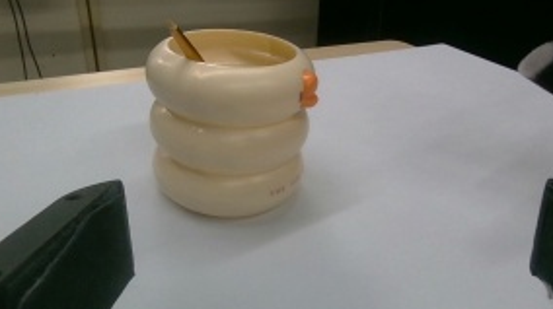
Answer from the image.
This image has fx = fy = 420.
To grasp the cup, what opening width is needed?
My estimate is 9.6 cm.

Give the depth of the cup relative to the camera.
It's roughly 23.4 cm from the lens.

